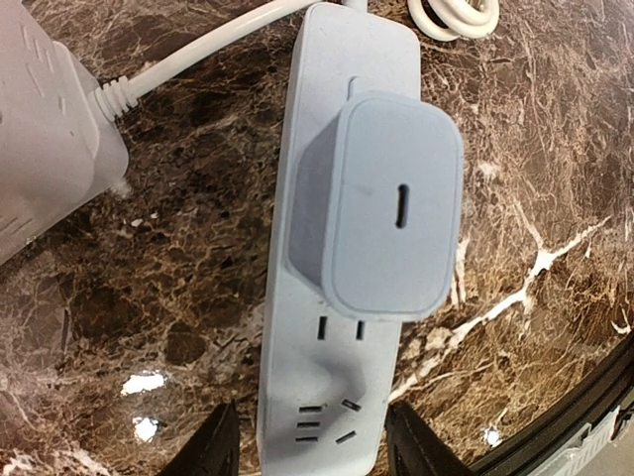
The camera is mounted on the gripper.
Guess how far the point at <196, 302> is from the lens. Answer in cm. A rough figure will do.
Estimated at 12 centimetres.
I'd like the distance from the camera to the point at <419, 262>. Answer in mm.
About 61 millimetres.
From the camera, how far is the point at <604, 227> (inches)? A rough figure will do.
Its depth is about 7 inches.
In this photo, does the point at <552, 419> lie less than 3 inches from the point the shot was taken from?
No
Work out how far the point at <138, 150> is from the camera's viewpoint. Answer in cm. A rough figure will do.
I'd estimate 11 centimetres.
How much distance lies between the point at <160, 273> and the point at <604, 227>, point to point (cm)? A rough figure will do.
It's about 28 centimetres.
